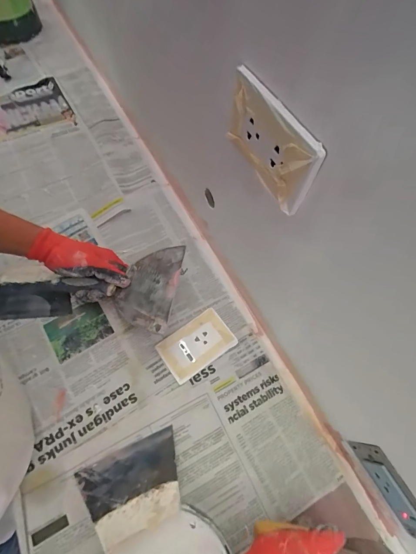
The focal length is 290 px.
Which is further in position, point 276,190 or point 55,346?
point 55,346

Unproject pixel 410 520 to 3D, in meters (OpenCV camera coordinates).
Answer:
(0.232, 0.280, 0.333)

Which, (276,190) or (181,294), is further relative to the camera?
(181,294)

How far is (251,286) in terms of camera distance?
1.551ft

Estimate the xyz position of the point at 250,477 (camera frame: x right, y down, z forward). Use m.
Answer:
(0.060, 0.286, 0.413)

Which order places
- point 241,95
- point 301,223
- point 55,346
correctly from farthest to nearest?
point 55,346 > point 301,223 > point 241,95

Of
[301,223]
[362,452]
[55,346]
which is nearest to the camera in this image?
[301,223]

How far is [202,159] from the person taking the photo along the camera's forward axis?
16.96 inches

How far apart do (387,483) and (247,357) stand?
0.232 meters

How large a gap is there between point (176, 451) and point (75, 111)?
768 millimetres

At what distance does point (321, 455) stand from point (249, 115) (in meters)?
0.459

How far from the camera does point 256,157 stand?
0.285 metres

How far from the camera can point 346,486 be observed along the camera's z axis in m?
0.415

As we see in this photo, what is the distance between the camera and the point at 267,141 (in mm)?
259

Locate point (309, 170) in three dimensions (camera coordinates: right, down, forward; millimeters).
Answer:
(78, -82, 224)

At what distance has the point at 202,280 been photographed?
543 mm

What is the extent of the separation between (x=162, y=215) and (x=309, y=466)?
500 millimetres

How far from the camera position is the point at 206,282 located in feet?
1.779

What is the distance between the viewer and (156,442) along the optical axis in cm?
42.4

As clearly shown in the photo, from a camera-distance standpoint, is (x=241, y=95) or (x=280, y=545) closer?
(x=241, y=95)

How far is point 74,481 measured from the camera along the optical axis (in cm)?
40.2

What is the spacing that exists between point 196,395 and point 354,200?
0.355 meters

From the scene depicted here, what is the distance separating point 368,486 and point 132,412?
356 millimetres
